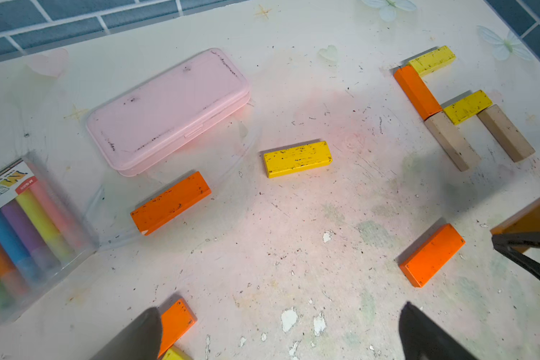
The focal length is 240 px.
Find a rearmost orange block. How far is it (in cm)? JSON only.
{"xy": [406, 75], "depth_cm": 38.5}
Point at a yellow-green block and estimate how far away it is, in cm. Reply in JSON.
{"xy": [288, 161], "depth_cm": 31.9}
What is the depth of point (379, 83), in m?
0.40
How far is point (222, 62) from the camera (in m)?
0.34
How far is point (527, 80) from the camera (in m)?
0.44
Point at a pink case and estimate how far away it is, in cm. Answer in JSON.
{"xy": [156, 117], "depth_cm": 30.2}
